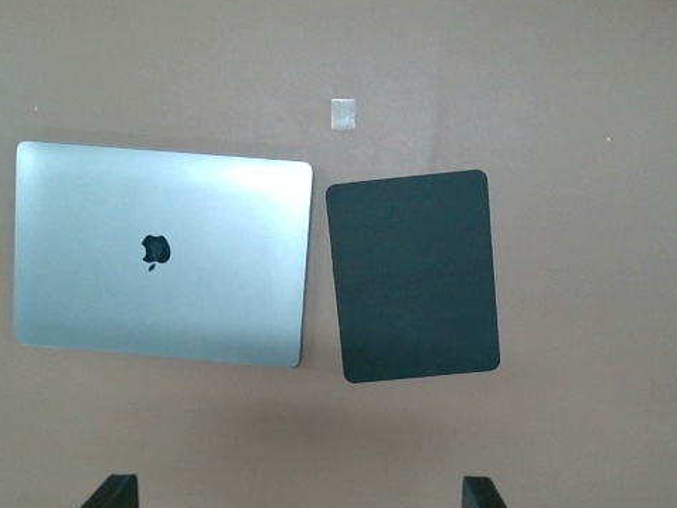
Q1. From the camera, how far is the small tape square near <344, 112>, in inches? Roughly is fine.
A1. 22

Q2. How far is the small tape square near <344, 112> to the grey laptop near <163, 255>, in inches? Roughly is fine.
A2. 9

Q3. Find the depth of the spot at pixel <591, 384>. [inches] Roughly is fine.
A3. 22

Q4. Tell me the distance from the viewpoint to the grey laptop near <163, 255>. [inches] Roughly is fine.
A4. 22

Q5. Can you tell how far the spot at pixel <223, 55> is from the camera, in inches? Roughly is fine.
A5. 22

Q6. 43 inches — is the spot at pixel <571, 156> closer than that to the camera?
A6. Yes

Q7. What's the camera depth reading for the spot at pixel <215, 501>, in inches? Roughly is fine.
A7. 23

